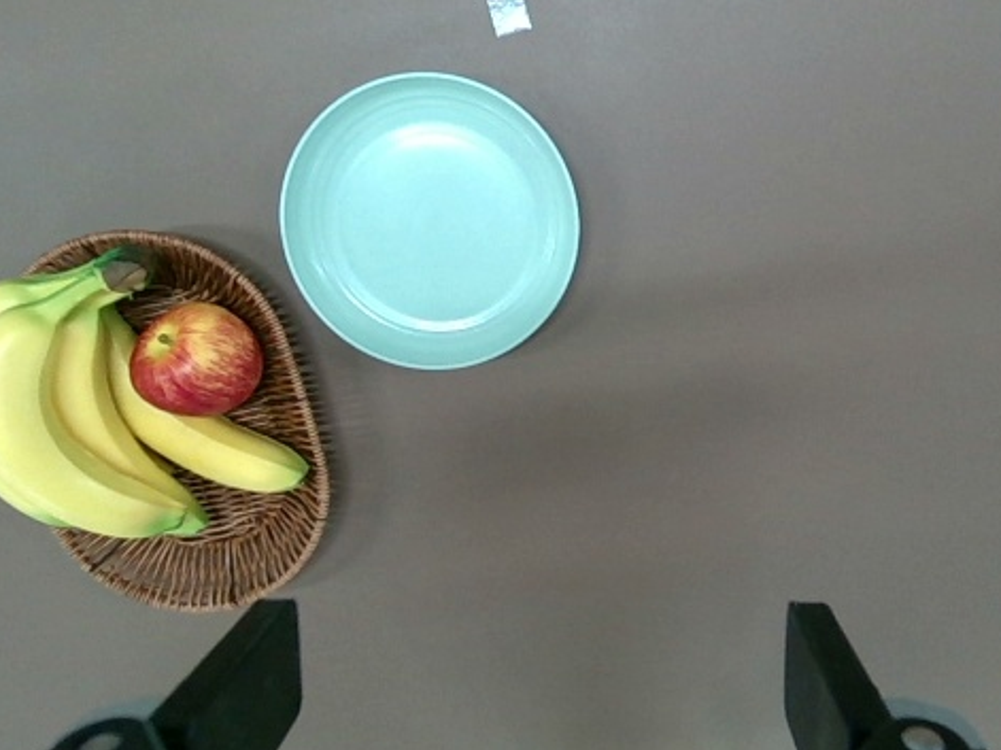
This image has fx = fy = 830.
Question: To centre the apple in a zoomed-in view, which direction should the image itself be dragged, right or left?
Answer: Right.

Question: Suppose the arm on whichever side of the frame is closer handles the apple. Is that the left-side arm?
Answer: Yes.

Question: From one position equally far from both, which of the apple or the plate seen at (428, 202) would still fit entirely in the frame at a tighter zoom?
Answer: The apple.

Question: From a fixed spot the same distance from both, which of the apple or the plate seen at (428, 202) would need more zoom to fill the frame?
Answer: The apple.

